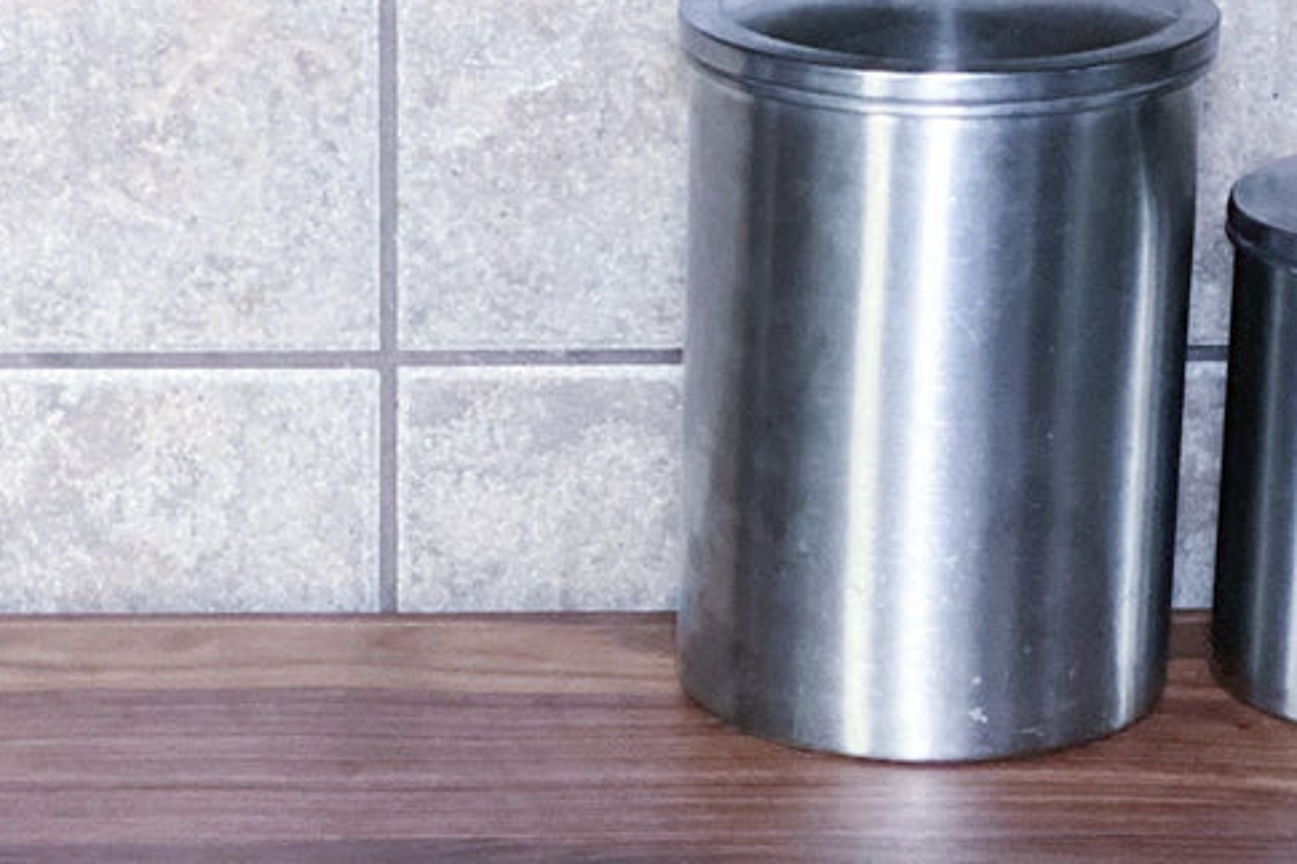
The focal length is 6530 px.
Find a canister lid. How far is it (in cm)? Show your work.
Location: (948, 28)
Edge pixels: (683, 22), (1215, 33)
Size in the image = √((1215 - 683)² + (33 - 22)²) = 532 px
Physical size ≈ 14.8 cm
Distance = focal length × physical size / size in the image = 6530 × 14.8 / 532 = 181.7 cm
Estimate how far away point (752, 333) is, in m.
1.778
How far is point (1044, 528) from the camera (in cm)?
178.3
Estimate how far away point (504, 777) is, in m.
1.822
